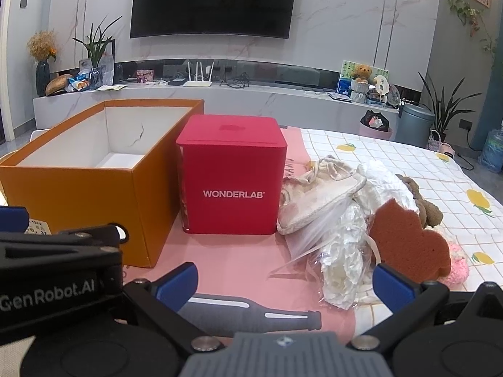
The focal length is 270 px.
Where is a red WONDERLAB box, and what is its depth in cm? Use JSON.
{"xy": [230, 177], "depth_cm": 28.7}
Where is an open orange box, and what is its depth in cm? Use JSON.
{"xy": [86, 191], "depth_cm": 20.3}
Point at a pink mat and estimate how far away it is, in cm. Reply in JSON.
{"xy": [236, 260], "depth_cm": 29.5}
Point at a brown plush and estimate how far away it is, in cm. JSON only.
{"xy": [425, 202], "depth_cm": 36.3}
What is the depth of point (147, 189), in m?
0.235
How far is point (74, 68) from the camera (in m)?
1.647
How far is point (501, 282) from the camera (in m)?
0.297
